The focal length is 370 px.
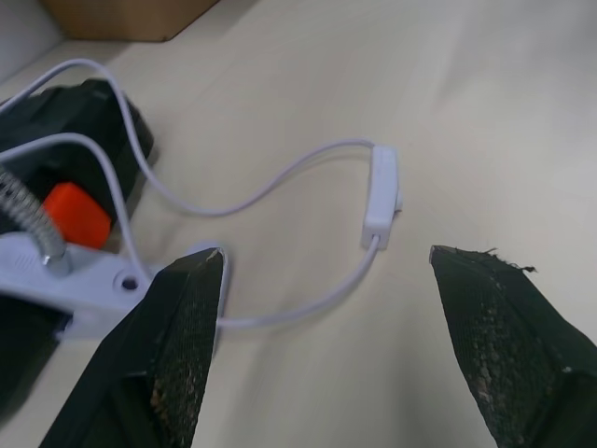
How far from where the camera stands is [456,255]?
9.1 centimetres

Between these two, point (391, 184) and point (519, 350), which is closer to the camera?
point (519, 350)

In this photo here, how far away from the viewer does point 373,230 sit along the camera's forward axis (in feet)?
0.64

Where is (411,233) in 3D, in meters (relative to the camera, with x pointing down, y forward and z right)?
(0.004, 0.195, 0.060)

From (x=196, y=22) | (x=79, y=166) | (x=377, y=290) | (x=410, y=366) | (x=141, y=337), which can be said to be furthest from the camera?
(x=196, y=22)

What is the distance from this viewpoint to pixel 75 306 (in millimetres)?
178

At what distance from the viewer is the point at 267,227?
0.741ft

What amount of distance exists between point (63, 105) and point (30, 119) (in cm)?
2.3

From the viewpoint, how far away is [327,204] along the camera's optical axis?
0.22m

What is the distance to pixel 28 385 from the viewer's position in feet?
0.67

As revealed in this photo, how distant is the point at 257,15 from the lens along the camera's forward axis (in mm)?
446

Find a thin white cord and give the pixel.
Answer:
[270, 187]

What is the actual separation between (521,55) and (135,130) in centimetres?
28.6

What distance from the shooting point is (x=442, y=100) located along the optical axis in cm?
25.2

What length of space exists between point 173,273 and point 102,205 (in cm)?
18.9

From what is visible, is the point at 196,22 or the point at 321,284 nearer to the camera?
the point at 321,284

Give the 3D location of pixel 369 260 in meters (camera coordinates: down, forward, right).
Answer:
(0.018, 0.192, 0.037)

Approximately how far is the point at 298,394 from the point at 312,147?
6.34 inches
